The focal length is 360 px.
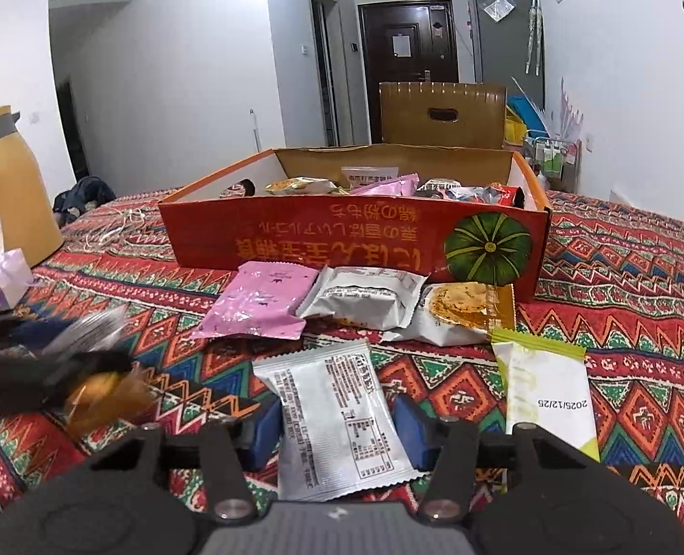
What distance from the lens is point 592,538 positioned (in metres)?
0.035

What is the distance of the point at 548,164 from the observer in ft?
4.917

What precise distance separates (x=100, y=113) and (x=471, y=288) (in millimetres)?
4353

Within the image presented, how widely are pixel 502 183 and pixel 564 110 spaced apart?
6.370 feet

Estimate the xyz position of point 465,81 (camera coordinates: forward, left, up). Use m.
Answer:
(3.778, -1.522, 2.504)

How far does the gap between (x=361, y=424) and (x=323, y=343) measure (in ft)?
0.289

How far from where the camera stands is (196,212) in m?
0.286

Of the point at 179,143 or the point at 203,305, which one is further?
the point at 179,143

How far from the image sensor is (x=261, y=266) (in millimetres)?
263

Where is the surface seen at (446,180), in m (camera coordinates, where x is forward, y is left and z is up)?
(0.376, -0.115, 0.110)

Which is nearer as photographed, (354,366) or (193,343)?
(354,366)

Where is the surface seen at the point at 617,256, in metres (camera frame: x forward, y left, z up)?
(0.280, -0.276, 0.031)

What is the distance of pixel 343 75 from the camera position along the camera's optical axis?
365.5cm

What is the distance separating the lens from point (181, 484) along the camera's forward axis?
129 millimetres

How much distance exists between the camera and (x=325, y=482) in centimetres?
11.2

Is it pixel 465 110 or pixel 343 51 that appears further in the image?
pixel 343 51

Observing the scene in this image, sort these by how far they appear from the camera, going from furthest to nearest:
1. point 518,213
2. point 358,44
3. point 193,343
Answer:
point 358,44, point 193,343, point 518,213

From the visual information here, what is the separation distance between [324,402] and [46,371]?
0.122m

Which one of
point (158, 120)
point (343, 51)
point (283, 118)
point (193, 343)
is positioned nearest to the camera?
point (193, 343)

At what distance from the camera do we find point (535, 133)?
191.9 cm

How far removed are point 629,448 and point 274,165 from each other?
19.09 inches

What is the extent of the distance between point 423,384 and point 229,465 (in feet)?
0.426

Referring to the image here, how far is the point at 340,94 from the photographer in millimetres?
3651
